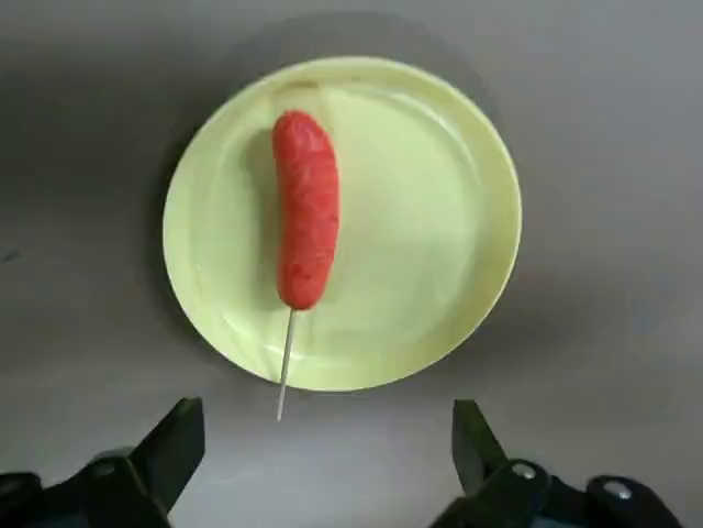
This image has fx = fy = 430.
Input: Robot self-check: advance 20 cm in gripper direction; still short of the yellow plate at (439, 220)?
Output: No.
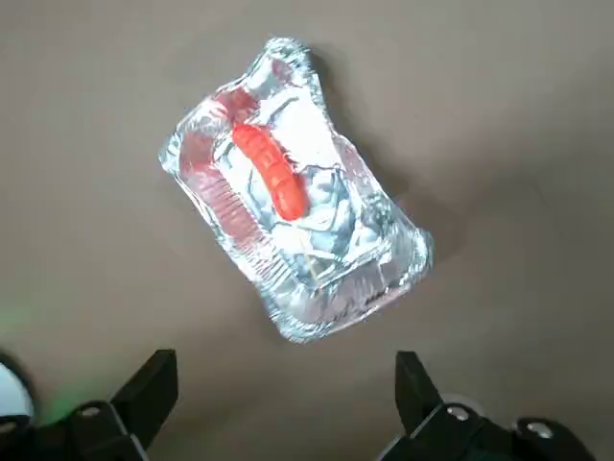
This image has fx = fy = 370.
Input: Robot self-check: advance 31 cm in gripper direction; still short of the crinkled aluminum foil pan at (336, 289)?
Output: No.
